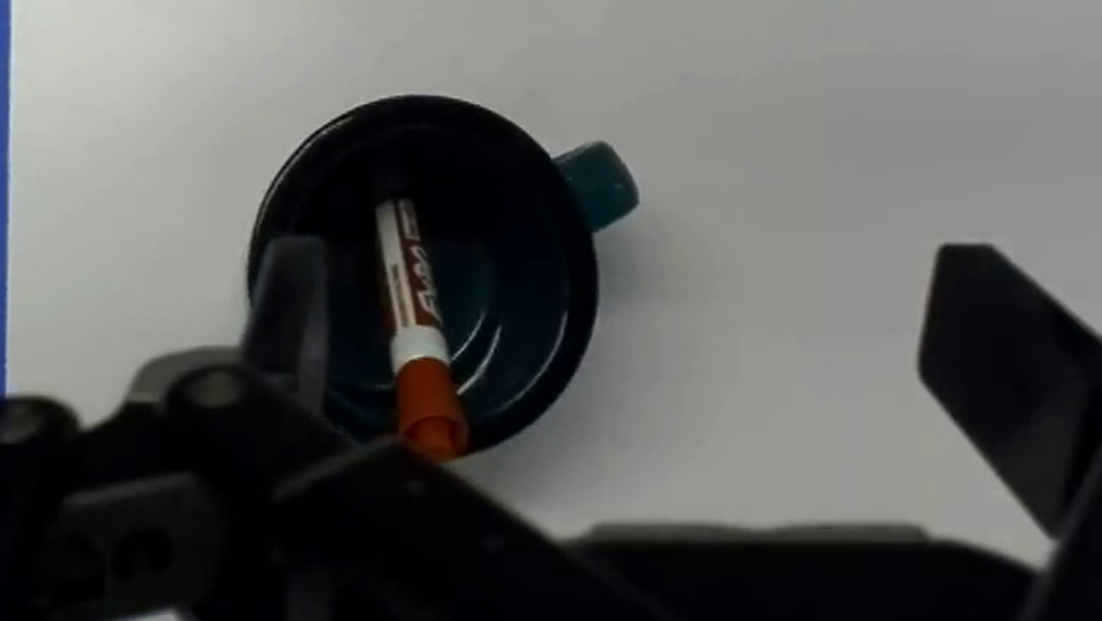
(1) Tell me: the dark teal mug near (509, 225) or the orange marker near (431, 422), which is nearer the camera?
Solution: the orange marker
